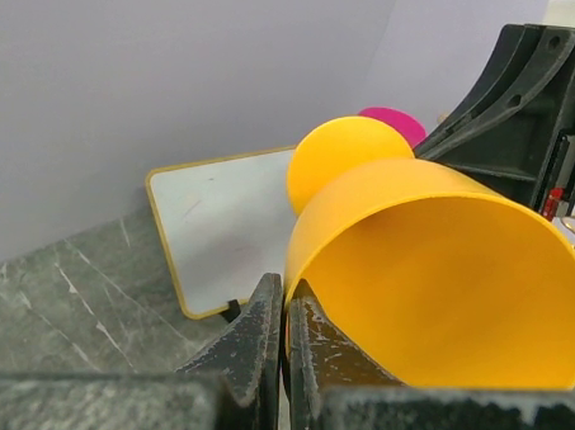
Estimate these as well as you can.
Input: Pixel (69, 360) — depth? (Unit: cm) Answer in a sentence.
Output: The estimated depth of pixel (69, 360) from the camera is 60.5 centimeters.
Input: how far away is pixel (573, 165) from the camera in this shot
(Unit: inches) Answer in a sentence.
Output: Measured from the camera, pixel (573, 165) is 10.5 inches away.
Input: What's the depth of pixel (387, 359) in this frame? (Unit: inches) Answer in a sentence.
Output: The camera is separated from pixel (387, 359) by 7.2 inches.
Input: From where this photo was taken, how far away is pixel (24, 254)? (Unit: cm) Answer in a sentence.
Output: The camera sees pixel (24, 254) at a depth of 70.0 centimeters.
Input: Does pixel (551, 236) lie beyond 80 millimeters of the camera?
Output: Yes
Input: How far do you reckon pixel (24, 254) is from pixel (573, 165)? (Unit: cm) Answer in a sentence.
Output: Pixel (573, 165) lies at a distance from pixel (24, 254) of about 68.7 centimeters.
